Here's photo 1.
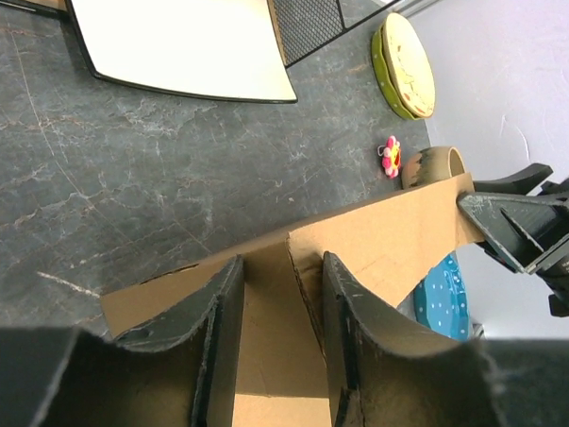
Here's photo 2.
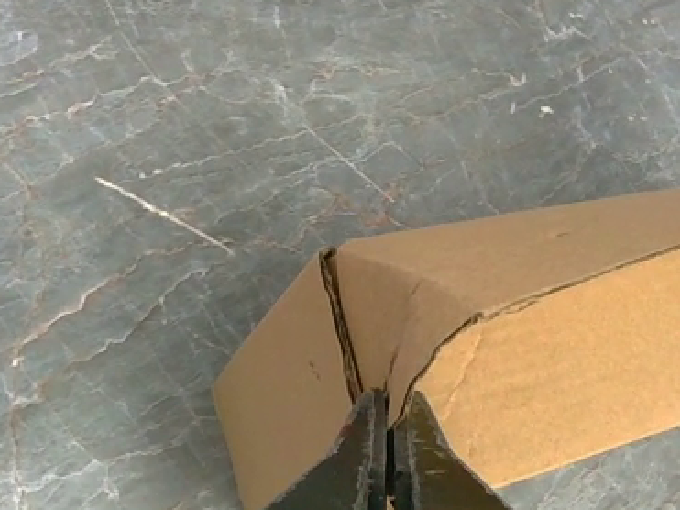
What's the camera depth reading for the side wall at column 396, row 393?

0.140 metres

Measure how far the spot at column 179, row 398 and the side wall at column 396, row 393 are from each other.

0.197 metres

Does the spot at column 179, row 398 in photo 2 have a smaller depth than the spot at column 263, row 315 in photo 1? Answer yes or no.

No

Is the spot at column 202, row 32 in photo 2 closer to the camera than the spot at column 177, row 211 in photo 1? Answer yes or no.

No

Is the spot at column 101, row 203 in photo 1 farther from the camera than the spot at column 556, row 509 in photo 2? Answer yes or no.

No

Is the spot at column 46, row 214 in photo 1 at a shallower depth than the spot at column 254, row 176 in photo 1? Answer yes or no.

Yes

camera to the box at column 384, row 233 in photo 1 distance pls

0.190 metres

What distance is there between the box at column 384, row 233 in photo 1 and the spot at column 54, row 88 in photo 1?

0.240 metres

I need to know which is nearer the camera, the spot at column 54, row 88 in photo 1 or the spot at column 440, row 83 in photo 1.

The spot at column 54, row 88 in photo 1

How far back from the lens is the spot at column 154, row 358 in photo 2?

0.318 metres

